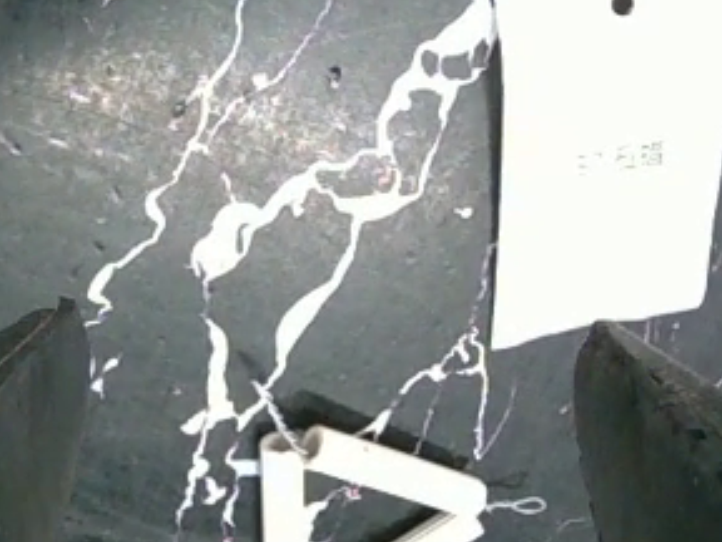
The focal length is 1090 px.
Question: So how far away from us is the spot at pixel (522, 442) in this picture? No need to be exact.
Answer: 30 cm

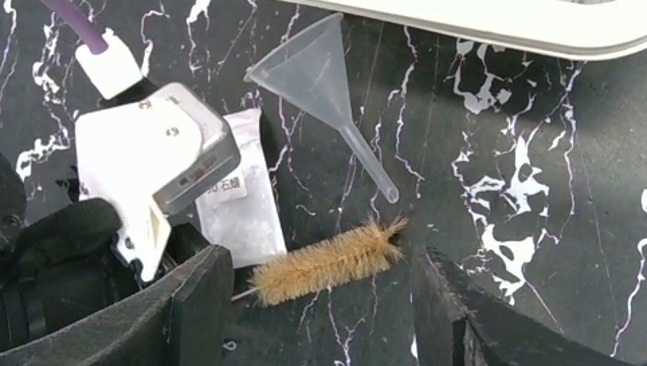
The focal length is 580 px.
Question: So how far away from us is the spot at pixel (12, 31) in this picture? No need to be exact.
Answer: 45 cm

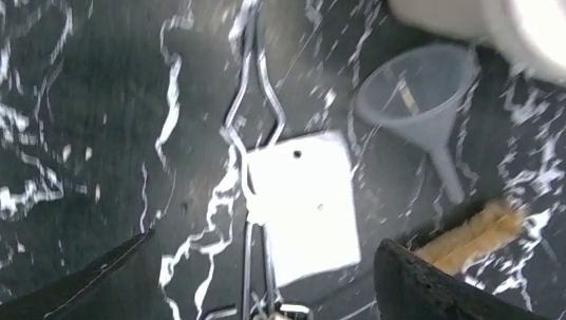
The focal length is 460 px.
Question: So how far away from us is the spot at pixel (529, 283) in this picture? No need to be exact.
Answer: 34 cm

